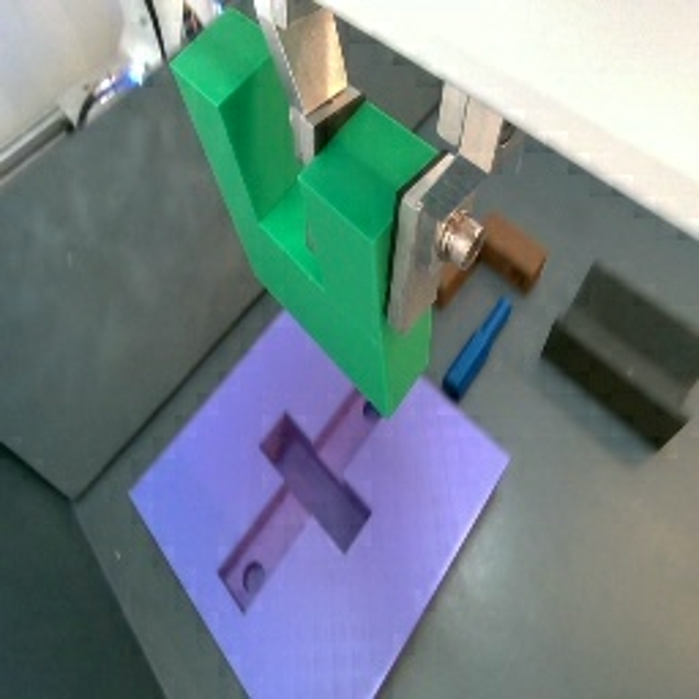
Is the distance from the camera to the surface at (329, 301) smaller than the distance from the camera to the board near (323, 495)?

Yes.

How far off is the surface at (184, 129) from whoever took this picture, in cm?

About 45.0 centimetres.

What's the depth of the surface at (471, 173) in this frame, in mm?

About 111 millimetres.

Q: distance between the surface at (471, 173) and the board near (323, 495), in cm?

About 31.4 centimetres.

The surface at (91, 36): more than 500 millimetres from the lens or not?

Yes.

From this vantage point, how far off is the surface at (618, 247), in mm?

About 484 millimetres.

